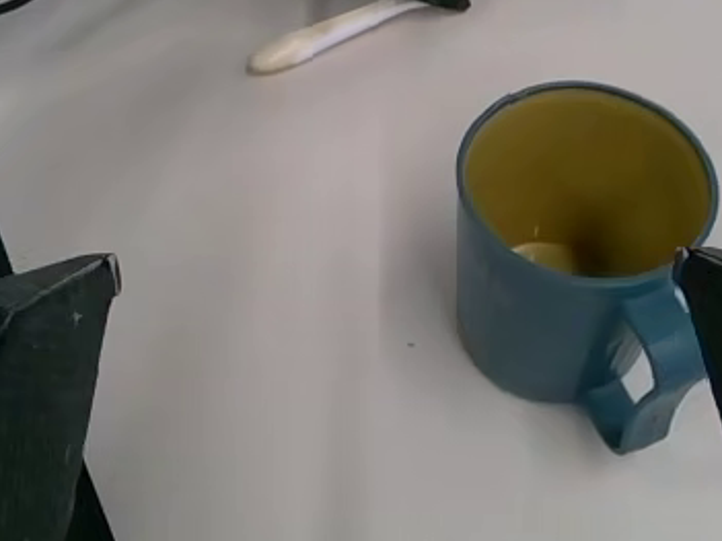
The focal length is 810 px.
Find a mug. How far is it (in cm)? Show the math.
Location: (572, 235)
Opposite edges: (570, 402), (594, 84)
Size in the image = sqrt((594 - 570)^2 + (402 - 84)^2) = 319 px
Real size ≈ 11.2 cm
Depth = focal length * real size / size in the image = 810 * 11.2 / 319 = 28.4 cm
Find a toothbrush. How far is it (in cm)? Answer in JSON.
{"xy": [340, 31], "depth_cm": 42.1}
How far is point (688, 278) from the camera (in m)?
0.101
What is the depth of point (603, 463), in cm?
28.6
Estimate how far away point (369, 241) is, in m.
0.355
